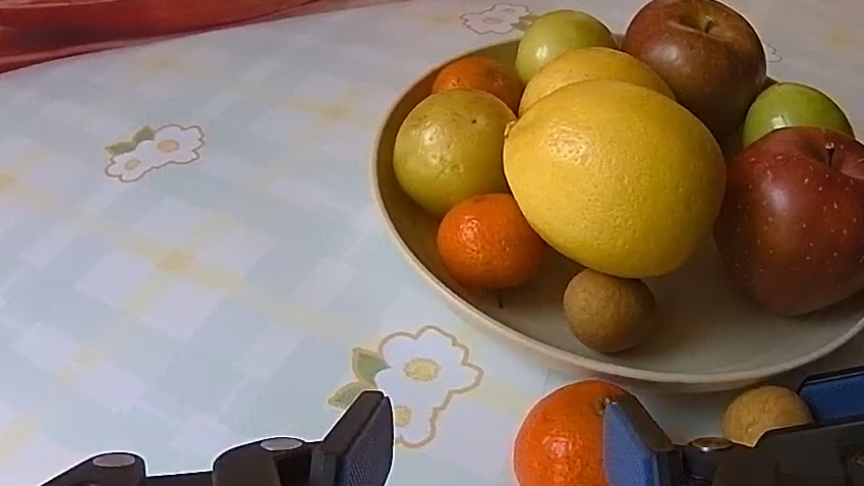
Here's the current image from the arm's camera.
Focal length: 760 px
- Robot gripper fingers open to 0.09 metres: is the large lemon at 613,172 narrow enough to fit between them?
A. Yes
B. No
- A.
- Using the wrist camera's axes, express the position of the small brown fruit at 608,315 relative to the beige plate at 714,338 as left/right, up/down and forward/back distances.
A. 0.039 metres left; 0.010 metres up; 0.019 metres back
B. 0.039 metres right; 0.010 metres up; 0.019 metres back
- A.
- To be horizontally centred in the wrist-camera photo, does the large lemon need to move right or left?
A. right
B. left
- B.
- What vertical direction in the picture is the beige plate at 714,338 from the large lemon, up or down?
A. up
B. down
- B.
